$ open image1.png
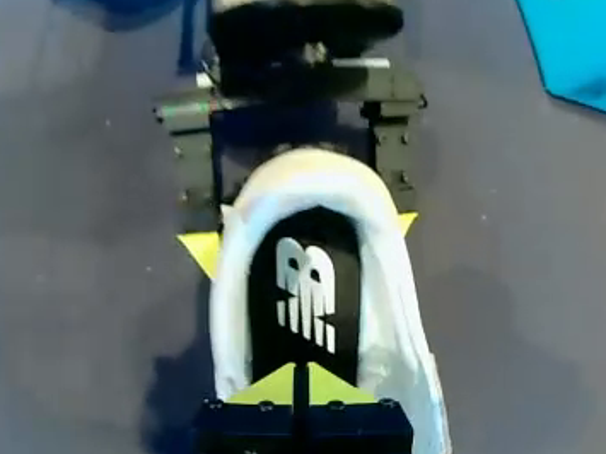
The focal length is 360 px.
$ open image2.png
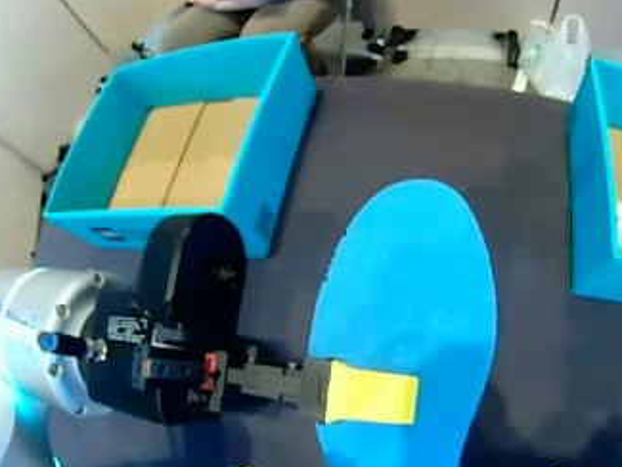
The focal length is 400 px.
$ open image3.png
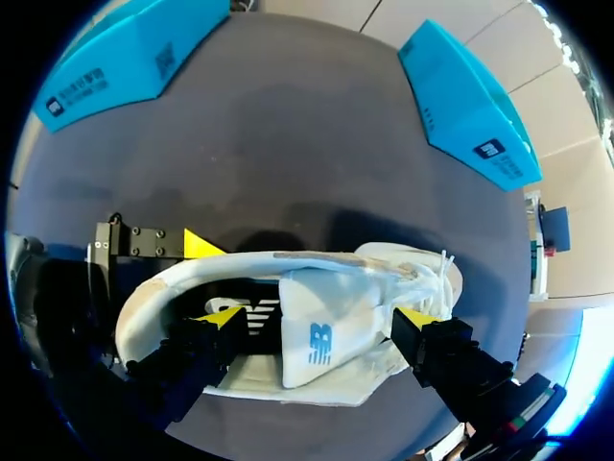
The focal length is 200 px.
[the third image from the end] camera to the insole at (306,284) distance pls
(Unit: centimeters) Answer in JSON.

{"value_cm": 18.0}

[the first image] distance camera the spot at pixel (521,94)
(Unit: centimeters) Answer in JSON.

{"value_cm": 25.6}

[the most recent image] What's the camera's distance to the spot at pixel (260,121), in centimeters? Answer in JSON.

{"value_cm": 19.1}

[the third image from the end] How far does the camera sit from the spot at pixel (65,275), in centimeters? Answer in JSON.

{"value_cm": 20.3}

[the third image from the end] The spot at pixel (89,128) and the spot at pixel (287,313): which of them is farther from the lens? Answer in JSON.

{"value": "spot at pixel (89,128)"}

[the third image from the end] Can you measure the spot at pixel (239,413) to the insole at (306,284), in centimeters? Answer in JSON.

{"value_cm": 10.1}

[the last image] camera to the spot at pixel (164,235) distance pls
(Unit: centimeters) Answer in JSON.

{"value_cm": 10.7}

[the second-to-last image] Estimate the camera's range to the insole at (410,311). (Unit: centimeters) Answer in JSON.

{"value_cm": 18.1}

